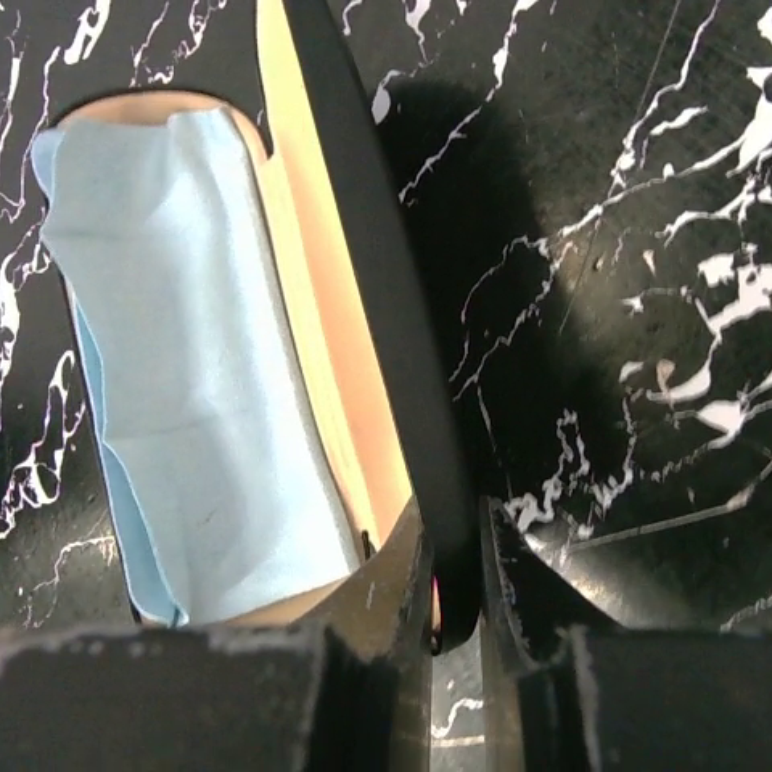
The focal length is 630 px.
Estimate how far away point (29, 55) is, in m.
0.240
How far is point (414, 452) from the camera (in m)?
0.112
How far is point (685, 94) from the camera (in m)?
0.140
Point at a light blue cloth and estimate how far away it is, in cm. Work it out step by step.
Position in the image: (229, 518)
Edges: (89, 386), (288, 333)
Size in the image = sqrt((288 - 89)**2 + (386 - 333)**2) = 206 px
True size ~ 5.7 cm
Depth = focal length * true size / size in the image = 630 * 5.7 / 206 = 17.4 cm
